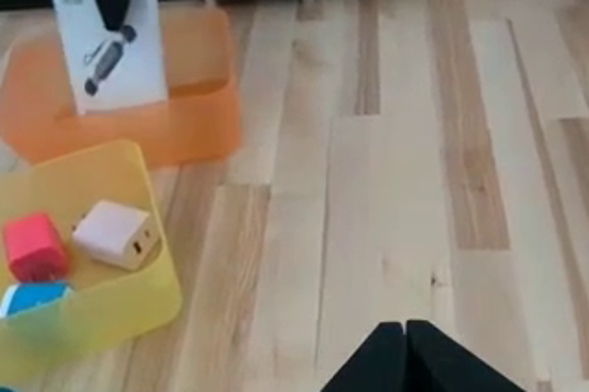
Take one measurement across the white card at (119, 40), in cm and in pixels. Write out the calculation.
Physical span ≈ 7.6 cm
Edges: (64, 49), (159, 34)
Span in pixels = √((159 - 64)² + (49 - 34)²) = 96 px
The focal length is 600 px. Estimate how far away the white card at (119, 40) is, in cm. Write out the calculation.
Depth = focal length · physical span / span in pixels = 600 · 7.6 / 96 = 47.5 cm
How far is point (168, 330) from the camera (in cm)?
40.2
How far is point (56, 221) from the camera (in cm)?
44.4
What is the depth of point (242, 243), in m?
0.446
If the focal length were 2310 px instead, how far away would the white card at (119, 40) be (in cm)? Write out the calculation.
Depth = focal length · physical span / span in pixels = 2310 · 7.6 / 96 = 182.9 cm
